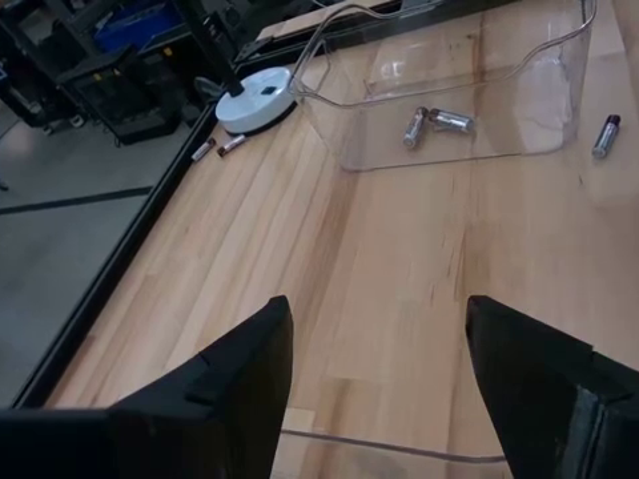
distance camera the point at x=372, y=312 33.7 cm.
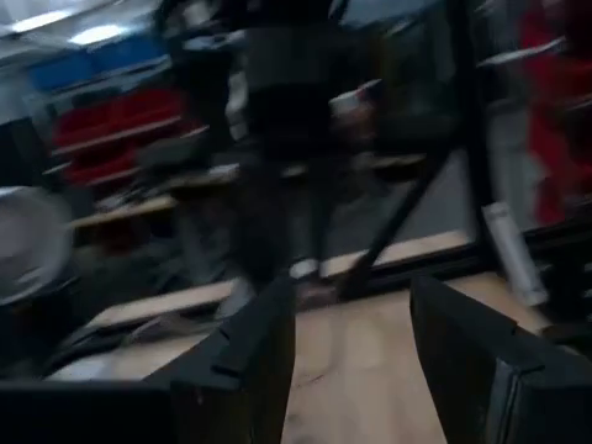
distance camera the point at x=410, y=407 40.2 cm.
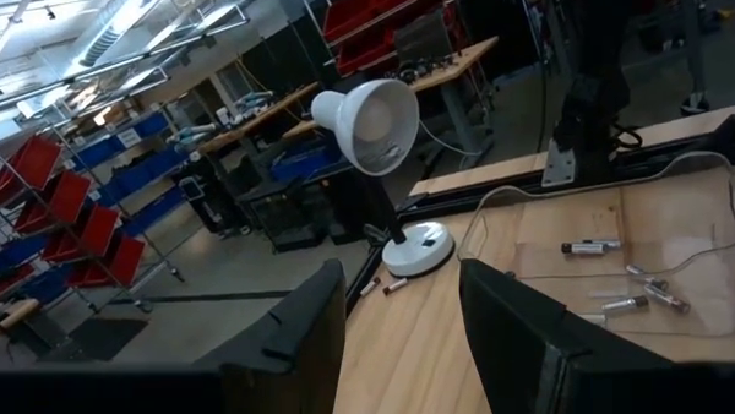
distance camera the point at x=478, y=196 76.0 cm.
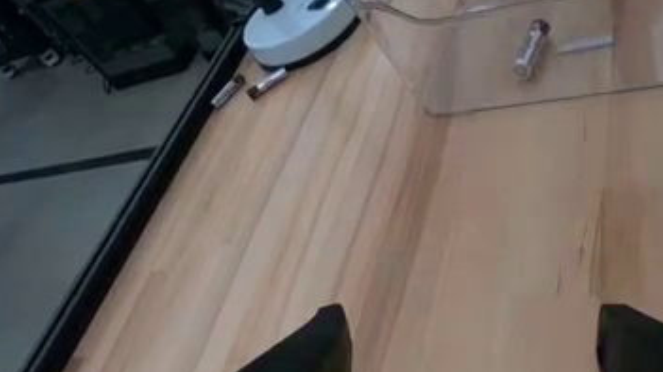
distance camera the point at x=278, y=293 41.6 cm.
